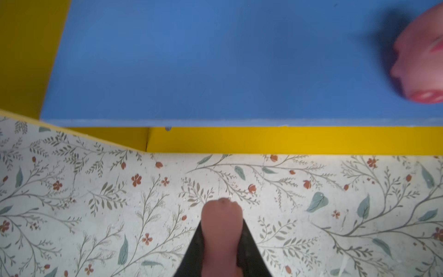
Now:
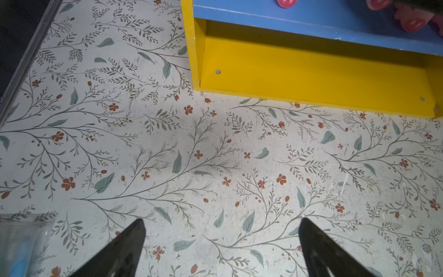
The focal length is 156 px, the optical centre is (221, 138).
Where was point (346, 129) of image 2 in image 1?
[345, 187]
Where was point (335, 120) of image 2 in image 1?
[329, 174]
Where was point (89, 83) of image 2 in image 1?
[34, 159]
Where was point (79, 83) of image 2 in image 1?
[24, 161]
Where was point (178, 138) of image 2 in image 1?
[125, 219]
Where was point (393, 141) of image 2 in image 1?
[423, 199]
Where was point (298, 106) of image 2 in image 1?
[275, 159]
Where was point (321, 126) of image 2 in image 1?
[308, 185]
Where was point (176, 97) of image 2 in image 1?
[123, 165]
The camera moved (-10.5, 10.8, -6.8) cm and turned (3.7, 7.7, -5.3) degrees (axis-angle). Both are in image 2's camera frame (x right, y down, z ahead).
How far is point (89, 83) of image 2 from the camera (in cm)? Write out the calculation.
Same point in image 1: (34, 159)
Lens distortion: small
Corrected for the turn = (34, 159) rotated by (-3.7, -7.7, 5.3) degrees = (-31, 152)
Parallax in x = -31 - 89 = -120 px
Pixels from centre = -31 - 221 = -252 px
Depth = (focal length · move right - pixels from centre · move ahead) / parallax = (156 · (-10.5) - (-252) · (-6.8)) / (-120) = (-1638 - 1713.6) / (-120) = -3351.6 / (-120) = 27.9 cm
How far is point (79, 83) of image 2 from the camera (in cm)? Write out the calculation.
Same point in image 1: (24, 161)
Lens distortion: small
Corrected for the turn = (24, 161) rotated by (-3.7, -7.7, 5.3) degrees = (-47, 154)
Parallax in x = -47 - 79 = -126 px
Pixels from centre = -47 - 221 = -268 px
Depth = (focal length · move right - pixels from centre · move ahead) / parallax = (156 · (-10.5) - (-268) · (-6.8)) / (-126) = (-1638 - 1822.4) / (-126) = -3460.4 / (-126) = 27.5 cm
